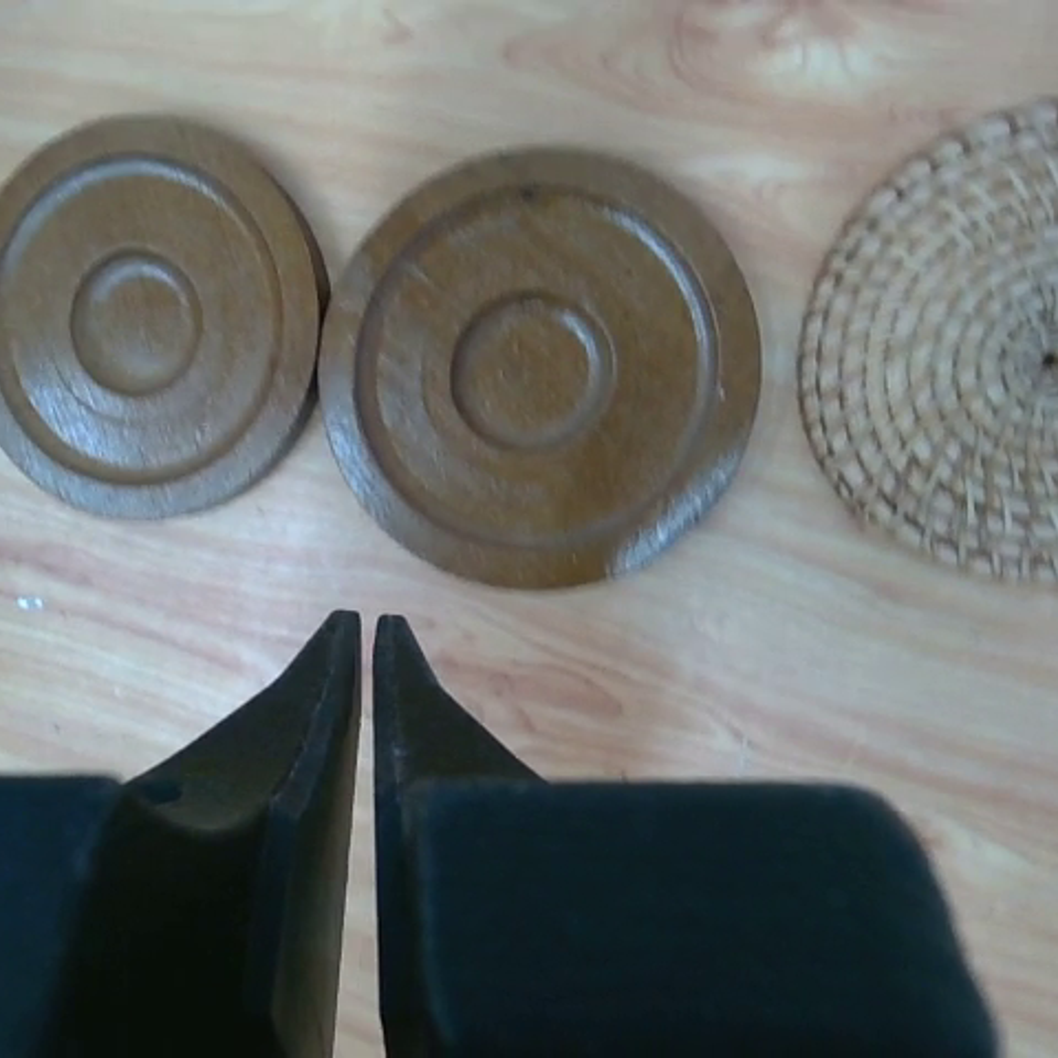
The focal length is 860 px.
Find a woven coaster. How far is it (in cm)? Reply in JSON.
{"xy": [955, 362], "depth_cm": 19.6}
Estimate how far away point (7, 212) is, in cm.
24.1
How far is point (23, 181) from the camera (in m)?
0.239
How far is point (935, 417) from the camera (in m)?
0.198
